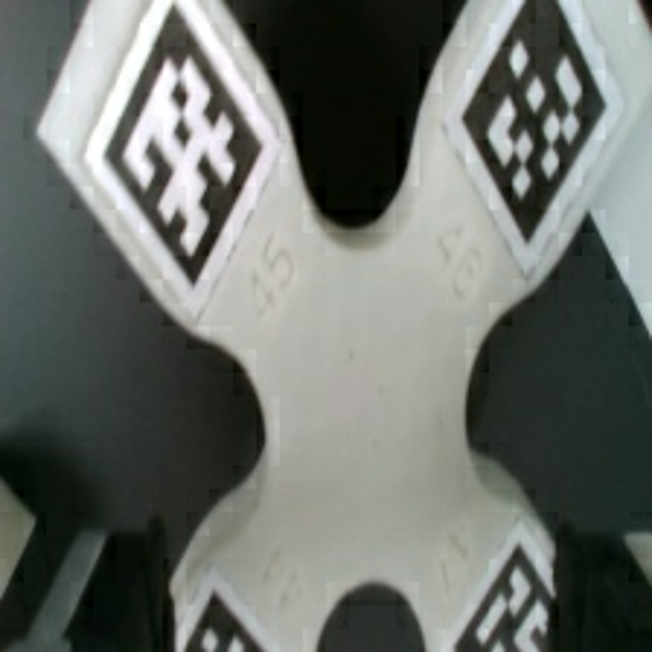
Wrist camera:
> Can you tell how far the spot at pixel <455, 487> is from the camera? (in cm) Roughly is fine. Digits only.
10
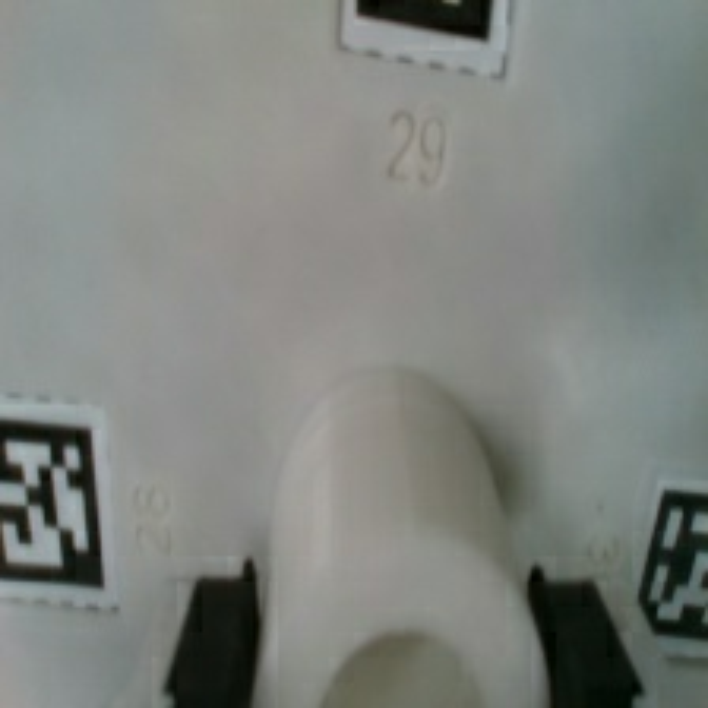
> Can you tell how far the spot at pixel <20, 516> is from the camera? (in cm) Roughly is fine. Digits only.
9
